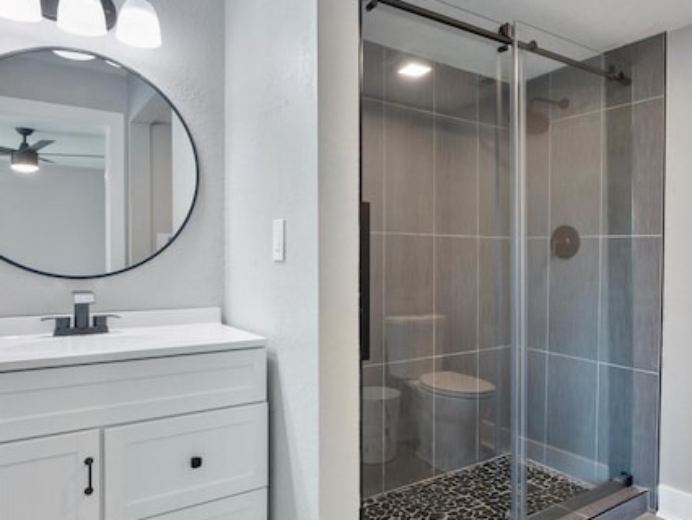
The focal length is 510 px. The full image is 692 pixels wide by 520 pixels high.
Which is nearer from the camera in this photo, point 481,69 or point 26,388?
point 26,388

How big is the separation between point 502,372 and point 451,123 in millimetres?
1070

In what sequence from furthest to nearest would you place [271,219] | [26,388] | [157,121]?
[157,121]
[271,219]
[26,388]

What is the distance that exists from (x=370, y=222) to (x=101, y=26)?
1103 millimetres

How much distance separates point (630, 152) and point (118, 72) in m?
2.18

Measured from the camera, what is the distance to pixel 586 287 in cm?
225

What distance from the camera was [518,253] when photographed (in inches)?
80.1

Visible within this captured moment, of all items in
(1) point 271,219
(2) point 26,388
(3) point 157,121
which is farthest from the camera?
(3) point 157,121

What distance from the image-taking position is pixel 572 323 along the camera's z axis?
2.23 m

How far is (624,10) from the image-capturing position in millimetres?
1952

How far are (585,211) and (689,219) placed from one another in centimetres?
43

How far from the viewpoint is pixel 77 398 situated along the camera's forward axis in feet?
4.65

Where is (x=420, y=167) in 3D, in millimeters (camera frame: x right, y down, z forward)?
(316, -385, 2085)

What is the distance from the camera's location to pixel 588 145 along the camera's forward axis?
7.32ft

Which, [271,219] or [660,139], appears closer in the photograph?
[271,219]

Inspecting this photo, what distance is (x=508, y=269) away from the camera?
2.04 metres

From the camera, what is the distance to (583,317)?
2.25m

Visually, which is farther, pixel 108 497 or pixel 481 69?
pixel 481 69

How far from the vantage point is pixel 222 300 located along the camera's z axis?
2.10 m

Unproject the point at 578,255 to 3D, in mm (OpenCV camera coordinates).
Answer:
(1076, -23, 2234)

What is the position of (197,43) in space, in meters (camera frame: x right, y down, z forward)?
(-0.57, -0.84, 2.06)

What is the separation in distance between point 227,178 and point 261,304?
60 cm

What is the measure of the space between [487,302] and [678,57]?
139 cm
